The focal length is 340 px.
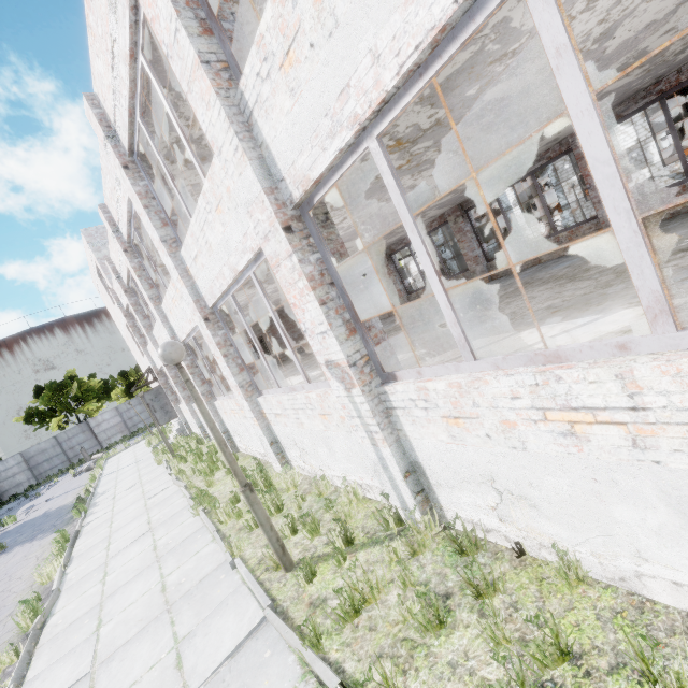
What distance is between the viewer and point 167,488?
1140 cm

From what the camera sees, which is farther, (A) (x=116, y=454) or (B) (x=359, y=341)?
(A) (x=116, y=454)

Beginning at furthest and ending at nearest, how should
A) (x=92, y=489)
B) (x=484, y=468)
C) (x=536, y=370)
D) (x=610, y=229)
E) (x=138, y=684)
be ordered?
(x=92, y=489) > (x=610, y=229) > (x=138, y=684) > (x=484, y=468) > (x=536, y=370)

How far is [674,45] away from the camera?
5.86 meters

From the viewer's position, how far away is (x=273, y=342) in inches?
914

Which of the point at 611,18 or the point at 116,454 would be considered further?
the point at 116,454

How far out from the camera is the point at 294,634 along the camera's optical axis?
3.50m

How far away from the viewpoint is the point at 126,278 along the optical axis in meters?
13.9

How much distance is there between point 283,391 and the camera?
661 cm

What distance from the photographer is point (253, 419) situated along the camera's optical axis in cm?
788

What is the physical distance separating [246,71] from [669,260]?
694 centimetres

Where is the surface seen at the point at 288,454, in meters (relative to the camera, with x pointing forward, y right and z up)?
(7.67, -1.23, -2.46)

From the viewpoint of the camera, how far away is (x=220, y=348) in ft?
24.8

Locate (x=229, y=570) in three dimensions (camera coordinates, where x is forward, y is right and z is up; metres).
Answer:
(5.35, -1.78, -3.52)

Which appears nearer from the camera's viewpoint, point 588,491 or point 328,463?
point 588,491

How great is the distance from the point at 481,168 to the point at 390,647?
9146 millimetres

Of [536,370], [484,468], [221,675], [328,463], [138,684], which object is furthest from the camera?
[328,463]

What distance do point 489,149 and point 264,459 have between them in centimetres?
911

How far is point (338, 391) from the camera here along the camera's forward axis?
432 cm

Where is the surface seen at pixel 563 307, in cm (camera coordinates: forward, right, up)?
(596, 381, 62)

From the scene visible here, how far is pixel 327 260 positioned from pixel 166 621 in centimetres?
549

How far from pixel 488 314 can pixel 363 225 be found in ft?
12.0

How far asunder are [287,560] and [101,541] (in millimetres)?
7955
